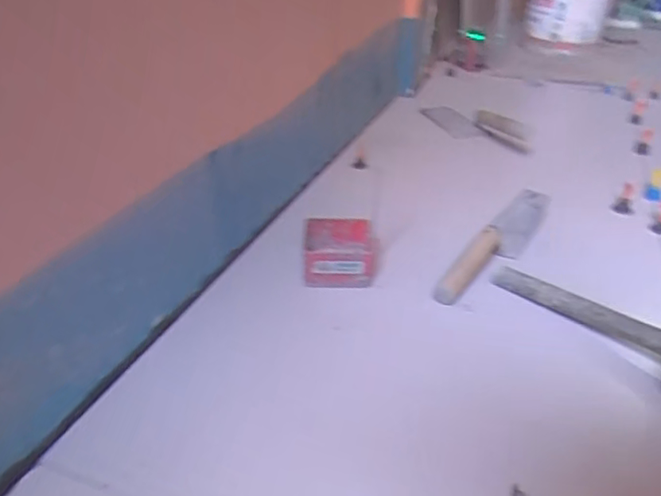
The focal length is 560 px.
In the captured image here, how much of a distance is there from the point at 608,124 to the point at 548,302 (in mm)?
793

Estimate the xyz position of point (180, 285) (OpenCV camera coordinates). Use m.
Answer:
(-0.192, 0.048, 0.713)

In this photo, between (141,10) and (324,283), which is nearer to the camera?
(324,283)

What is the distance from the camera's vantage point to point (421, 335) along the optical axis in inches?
28.42

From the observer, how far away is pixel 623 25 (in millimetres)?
2025

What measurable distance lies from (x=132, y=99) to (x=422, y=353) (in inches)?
48.53

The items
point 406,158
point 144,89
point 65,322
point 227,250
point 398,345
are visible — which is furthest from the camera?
point 144,89

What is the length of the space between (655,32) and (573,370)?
1779 mm

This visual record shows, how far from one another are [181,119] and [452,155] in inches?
32.62

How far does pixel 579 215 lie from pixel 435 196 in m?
0.287

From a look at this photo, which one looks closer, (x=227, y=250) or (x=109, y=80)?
(x=227, y=250)

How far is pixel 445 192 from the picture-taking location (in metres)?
1.181

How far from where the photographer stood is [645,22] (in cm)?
205.0

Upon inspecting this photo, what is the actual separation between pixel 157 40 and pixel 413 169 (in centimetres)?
68.8

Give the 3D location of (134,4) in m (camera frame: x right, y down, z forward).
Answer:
(-0.465, -0.576, 1.314)

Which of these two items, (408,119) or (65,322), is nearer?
(65,322)

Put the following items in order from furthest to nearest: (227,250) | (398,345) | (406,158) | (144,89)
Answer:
(144,89) → (406,158) → (227,250) → (398,345)

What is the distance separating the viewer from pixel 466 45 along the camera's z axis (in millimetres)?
1656

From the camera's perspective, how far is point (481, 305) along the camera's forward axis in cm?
74.7

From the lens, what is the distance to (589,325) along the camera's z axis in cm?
70.5

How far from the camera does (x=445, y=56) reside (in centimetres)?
169.6

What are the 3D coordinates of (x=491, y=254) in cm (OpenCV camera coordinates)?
(24.6, 1.0, 84.4)

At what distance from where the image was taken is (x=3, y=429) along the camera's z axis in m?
0.480
